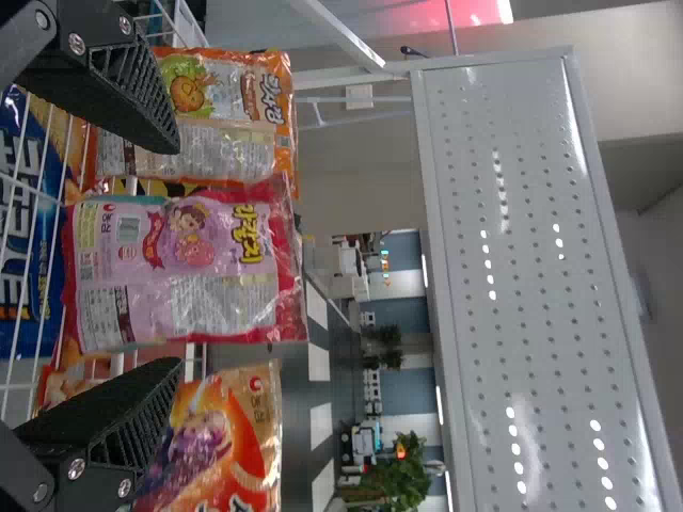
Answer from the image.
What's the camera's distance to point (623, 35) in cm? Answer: 177.3 centimetres.
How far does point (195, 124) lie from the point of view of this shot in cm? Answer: 43.4 centimetres.
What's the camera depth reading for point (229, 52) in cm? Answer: 45.8 centimetres.
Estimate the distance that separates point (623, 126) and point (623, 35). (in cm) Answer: 46.4 centimetres.
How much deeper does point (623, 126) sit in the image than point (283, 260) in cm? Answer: 119.5 centimetres.
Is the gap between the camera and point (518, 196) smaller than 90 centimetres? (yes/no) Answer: Yes.
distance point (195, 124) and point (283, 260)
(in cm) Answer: 16.8 centimetres.
